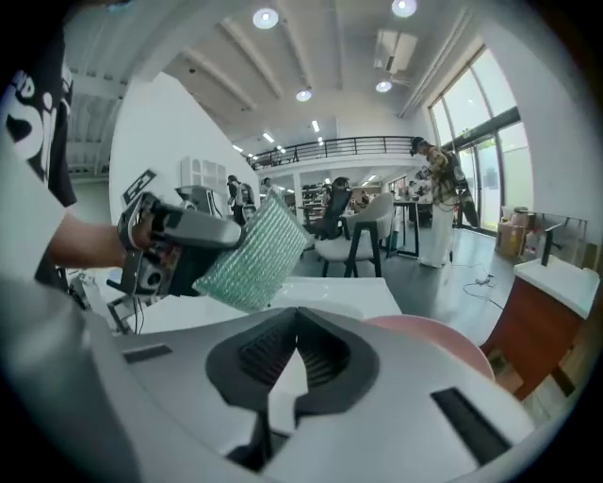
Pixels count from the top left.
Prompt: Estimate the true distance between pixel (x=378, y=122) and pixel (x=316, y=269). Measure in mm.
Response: 6217mm.

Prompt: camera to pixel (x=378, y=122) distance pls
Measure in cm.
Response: 423.8cm.

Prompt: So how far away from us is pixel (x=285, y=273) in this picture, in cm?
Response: 17.3cm.

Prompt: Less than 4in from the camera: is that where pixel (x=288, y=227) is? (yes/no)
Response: No.

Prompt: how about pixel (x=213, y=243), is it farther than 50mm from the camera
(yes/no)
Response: Yes.

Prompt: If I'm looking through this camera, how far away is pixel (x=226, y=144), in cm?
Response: 284.2cm.

